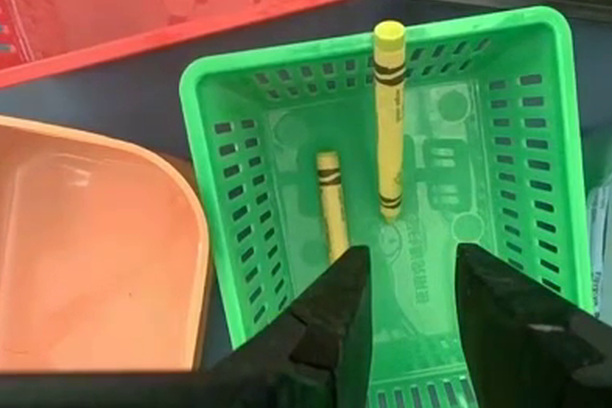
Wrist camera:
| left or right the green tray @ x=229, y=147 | Left |
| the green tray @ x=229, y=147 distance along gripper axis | 2.4 in |
